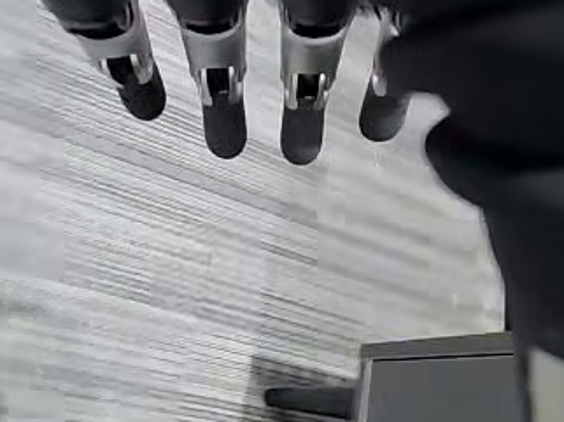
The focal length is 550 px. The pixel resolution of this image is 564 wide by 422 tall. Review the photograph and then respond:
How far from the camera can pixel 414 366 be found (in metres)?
0.485

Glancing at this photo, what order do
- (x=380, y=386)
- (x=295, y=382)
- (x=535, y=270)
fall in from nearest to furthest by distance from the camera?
(x=535, y=270)
(x=380, y=386)
(x=295, y=382)

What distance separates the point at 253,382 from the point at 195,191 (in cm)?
25.0

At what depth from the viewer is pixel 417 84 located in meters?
0.071

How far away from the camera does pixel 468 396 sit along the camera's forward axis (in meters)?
0.424

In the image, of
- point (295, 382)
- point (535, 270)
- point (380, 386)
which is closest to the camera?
point (535, 270)

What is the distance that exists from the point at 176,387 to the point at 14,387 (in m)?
0.170

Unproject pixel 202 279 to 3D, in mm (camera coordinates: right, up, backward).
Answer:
(-99, -85, -672)

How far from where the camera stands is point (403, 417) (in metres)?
0.474

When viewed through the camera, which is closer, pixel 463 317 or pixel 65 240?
pixel 65 240

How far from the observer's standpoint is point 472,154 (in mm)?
66

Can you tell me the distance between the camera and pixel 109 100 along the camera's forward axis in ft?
2.167

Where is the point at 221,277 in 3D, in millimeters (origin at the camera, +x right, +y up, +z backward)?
(-77, -84, -685)

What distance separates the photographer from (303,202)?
765mm

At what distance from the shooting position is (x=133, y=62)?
0.492ft

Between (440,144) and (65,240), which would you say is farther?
(65,240)

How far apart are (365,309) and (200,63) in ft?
2.195

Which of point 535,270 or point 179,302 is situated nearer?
point 535,270

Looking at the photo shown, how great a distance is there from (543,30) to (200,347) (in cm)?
64.2

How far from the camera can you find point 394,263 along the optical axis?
825 millimetres

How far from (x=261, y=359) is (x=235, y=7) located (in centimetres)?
61.0

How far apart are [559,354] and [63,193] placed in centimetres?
61.6

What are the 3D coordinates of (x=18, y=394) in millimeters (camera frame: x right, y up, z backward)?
(-270, -189, -555)
